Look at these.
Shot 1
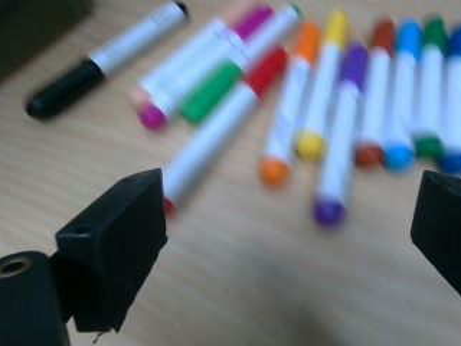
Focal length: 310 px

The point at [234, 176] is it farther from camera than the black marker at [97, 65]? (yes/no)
No
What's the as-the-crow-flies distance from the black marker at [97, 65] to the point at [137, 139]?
~5.7 cm
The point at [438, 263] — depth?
~7.7 cm
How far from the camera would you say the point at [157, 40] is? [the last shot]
~23.0 cm
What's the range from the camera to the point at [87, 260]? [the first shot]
~6.3 cm
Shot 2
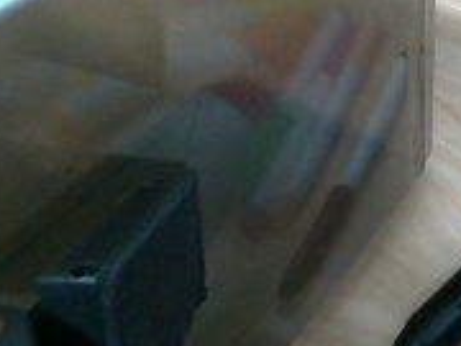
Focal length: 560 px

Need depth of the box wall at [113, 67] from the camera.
~8.3 cm
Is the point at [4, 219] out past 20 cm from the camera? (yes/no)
No
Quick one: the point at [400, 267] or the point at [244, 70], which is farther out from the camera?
The point at [400, 267]
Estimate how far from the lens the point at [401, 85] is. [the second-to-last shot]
~18.1 cm
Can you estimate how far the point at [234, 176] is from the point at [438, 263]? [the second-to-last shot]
~10.5 cm
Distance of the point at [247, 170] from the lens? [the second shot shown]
~11.5 cm
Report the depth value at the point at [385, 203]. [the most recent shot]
~18.5 cm
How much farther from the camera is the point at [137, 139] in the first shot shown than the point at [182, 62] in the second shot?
9.2 cm
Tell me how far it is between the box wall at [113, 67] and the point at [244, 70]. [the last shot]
~2.5 cm
